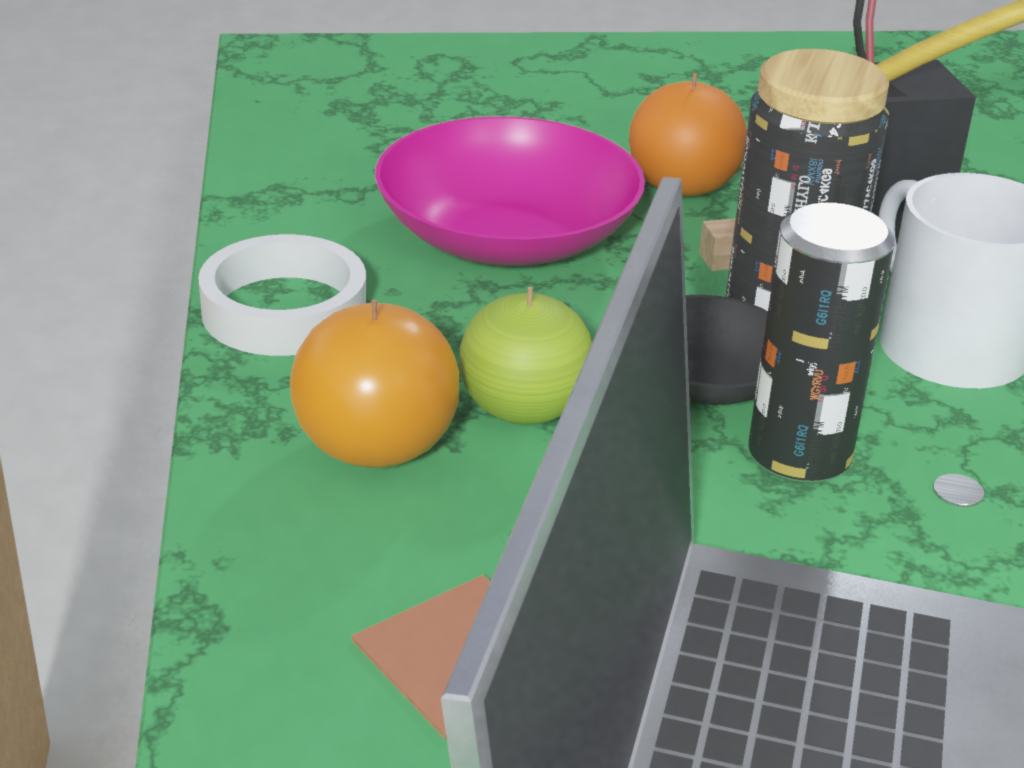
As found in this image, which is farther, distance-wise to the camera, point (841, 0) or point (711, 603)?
point (841, 0)

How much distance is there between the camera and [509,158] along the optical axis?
105.4 cm

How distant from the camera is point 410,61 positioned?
122.9 centimetres

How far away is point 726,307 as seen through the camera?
2.972 feet

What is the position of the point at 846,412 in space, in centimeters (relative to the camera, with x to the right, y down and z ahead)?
(16.2, 1.4, 78.4)

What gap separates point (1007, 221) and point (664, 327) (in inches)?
14.12

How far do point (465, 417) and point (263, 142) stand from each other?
0.35 meters

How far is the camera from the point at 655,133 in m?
1.02

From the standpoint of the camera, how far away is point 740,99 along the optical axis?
3.916ft

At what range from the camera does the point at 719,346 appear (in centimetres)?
90.3

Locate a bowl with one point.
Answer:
[509,188]

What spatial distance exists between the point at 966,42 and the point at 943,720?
0.45 meters

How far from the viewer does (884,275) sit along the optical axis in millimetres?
749

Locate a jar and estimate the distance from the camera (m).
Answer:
[804, 153], 0.845 m

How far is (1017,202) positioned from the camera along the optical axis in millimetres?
901

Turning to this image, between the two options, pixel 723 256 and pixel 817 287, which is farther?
pixel 723 256

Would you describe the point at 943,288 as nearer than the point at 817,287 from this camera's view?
No

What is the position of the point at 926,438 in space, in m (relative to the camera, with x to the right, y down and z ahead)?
(0.217, 0.028, 0.845)

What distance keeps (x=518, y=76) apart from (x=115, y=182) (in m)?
1.66
